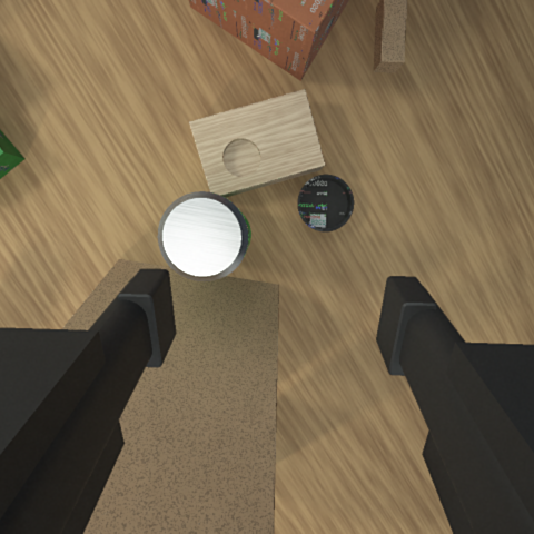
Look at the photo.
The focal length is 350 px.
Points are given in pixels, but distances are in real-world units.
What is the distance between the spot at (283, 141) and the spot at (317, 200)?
Approximately 6.4 centimetres.
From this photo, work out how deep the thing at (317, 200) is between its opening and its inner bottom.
Approximately 0.9 centimetres.
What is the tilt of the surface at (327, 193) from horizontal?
Approximately 0°.
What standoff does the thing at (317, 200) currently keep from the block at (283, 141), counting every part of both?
Approximately 0.5 centimetres.
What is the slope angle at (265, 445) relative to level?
Approximately 65°.
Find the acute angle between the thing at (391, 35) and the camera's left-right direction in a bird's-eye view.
Approximately 89°.
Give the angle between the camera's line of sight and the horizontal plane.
Approximately 84°.
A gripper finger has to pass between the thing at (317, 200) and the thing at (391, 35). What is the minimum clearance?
Approximately 10.3 centimetres.
